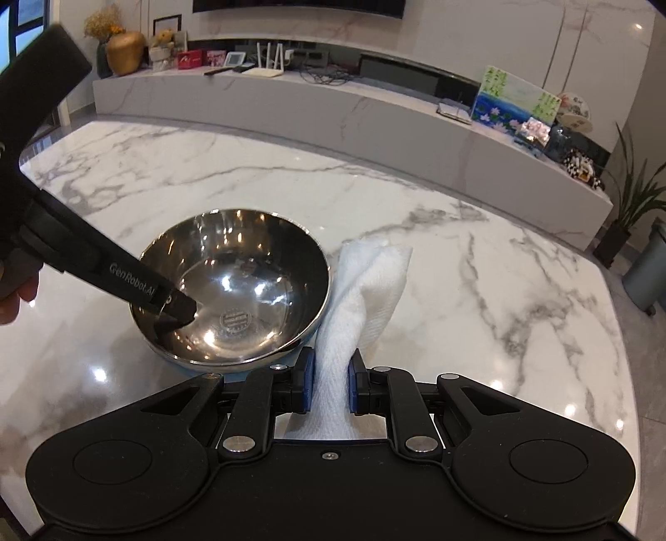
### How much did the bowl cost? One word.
Unknown

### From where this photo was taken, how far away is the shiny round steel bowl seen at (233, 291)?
Looking through the camera, the shiny round steel bowl seen at (233, 291) is about 20.1 cm away.

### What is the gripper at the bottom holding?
A white cloth

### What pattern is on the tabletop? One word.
Marbled

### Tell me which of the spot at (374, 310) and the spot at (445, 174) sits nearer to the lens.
Between the spot at (374, 310) and the spot at (445, 174), the one more in the foreground is the spot at (374, 310).

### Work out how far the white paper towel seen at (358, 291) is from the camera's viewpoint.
The camera is separated from the white paper towel seen at (358, 291) by 15.0 cm.

